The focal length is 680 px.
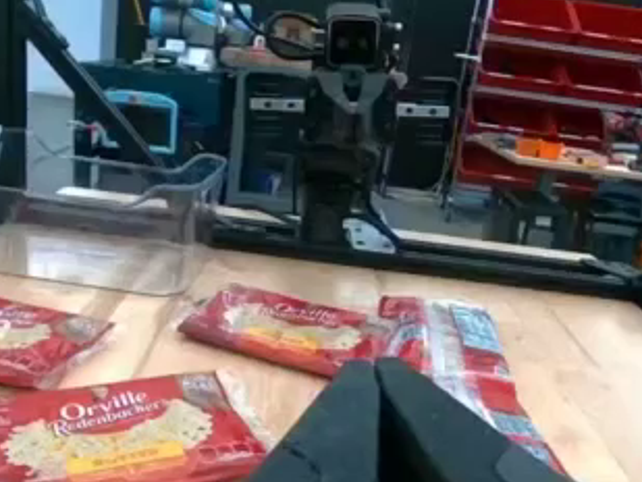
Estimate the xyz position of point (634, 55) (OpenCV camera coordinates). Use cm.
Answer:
(166.0, -98.4, 364.0)

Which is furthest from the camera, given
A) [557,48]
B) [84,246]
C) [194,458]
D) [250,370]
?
[557,48]

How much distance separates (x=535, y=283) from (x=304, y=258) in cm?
25.9

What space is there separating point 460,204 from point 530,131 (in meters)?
0.53

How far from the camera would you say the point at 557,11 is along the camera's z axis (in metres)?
3.68

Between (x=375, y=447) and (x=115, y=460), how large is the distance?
30.9cm

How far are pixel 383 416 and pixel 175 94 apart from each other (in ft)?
8.60

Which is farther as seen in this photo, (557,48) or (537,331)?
(557,48)

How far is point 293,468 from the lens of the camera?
0.219 ft

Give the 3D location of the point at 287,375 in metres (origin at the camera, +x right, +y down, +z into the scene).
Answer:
(-0.025, 0.098, 0.488)

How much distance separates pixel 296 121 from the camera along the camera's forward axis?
24.99 inches

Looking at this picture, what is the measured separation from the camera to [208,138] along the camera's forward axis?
264.4 cm

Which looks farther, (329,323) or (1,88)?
(1,88)

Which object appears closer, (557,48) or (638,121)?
(638,121)

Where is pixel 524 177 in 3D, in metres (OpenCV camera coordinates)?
(0.988, -0.306, 3.320)

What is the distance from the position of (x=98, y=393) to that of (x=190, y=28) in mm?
2323

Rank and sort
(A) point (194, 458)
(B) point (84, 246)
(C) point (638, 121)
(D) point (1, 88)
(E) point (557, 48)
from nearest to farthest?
(A) point (194, 458), (B) point (84, 246), (D) point (1, 88), (C) point (638, 121), (E) point (557, 48)

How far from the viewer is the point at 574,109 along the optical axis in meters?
3.66

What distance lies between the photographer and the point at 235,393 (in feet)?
1.42

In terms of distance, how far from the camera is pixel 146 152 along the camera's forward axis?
0.73 meters

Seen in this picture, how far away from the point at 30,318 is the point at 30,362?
0.07 m

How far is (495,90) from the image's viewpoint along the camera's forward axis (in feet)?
12.01

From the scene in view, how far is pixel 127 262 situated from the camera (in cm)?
60.1
